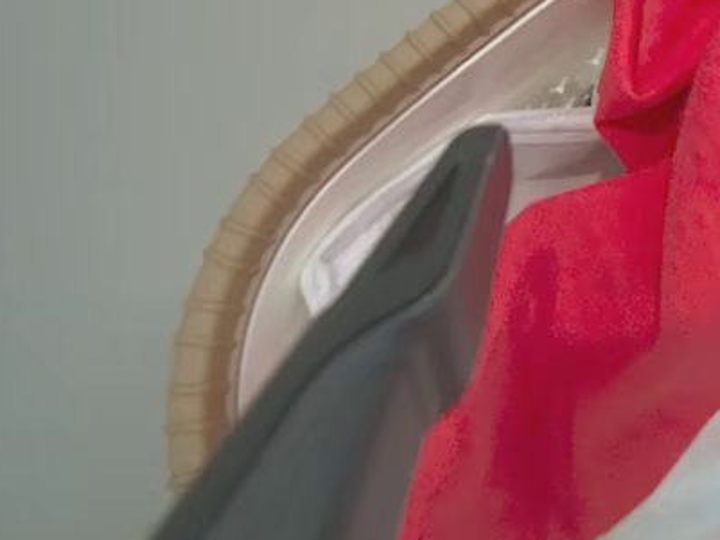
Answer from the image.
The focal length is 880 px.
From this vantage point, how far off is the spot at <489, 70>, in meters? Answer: I'd say 0.207 m.
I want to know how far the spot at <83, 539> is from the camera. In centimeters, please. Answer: Depth: 36.1 cm.
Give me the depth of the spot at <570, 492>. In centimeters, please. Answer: That's 18.1 cm.
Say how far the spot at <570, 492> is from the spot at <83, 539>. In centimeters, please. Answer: That's roughly 22.6 cm.
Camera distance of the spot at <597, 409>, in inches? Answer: I'd say 7.1 in.
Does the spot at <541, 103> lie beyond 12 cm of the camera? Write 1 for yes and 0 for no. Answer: 1
